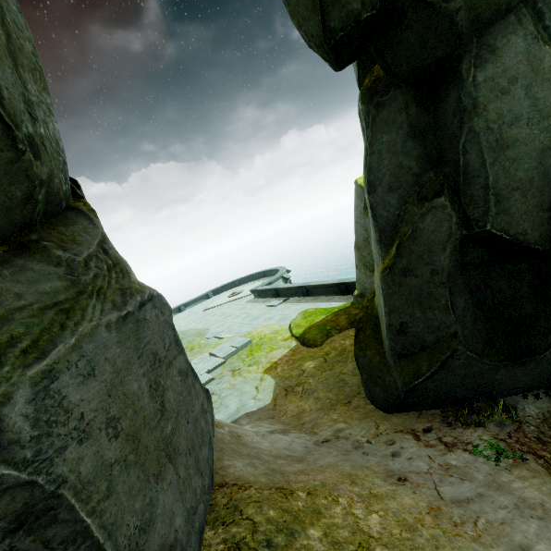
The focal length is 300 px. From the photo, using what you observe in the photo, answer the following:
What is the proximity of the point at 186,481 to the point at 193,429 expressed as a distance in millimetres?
450

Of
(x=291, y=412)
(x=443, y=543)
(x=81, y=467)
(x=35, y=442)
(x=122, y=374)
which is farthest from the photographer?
(x=291, y=412)

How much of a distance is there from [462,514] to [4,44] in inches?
236

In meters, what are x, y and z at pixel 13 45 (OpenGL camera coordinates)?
(-1.89, 1.66, -2.14)

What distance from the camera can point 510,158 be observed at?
434 cm

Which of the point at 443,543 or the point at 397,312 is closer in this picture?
the point at 443,543

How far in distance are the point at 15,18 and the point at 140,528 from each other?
383 centimetres

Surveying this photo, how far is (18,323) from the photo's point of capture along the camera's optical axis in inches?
65.9

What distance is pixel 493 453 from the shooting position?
4391 millimetres

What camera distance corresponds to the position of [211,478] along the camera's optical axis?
10.0ft

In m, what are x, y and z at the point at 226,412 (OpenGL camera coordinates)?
(-1.49, -4.15, -9.06)

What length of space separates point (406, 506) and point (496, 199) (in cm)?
451

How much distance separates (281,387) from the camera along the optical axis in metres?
9.22

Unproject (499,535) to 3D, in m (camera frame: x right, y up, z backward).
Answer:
(2.34, -2.72, -3.09)

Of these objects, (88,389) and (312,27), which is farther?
(312,27)

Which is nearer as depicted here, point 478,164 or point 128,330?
point 128,330

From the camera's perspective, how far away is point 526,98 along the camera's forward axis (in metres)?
4.13

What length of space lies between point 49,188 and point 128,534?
2.40m

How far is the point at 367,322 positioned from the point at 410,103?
16.2 ft

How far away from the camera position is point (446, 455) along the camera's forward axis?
15.0ft

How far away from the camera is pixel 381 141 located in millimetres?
5449

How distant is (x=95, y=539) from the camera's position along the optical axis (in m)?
1.63

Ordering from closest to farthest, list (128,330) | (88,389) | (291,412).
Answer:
(88,389) → (128,330) → (291,412)
